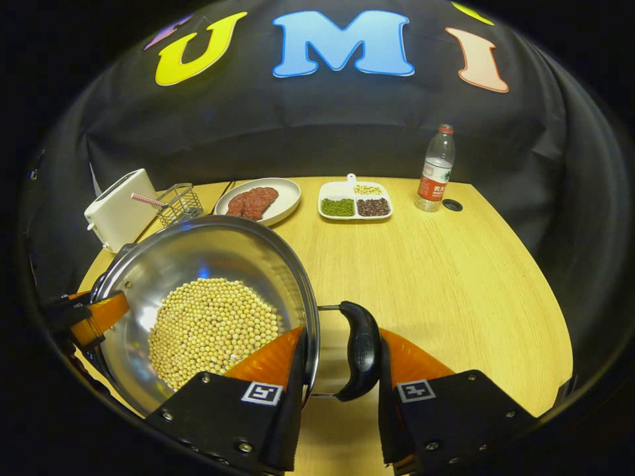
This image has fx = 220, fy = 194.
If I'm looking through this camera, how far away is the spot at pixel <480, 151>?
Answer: 42.5 centimeters
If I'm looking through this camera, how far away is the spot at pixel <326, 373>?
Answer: 20.0 centimeters
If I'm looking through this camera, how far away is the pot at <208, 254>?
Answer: 23.2 centimeters
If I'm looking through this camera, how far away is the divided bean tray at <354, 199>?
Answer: 45.3 centimeters
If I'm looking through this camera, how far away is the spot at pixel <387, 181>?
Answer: 54.0 centimeters
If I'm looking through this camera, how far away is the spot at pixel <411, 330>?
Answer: 23.3 centimeters
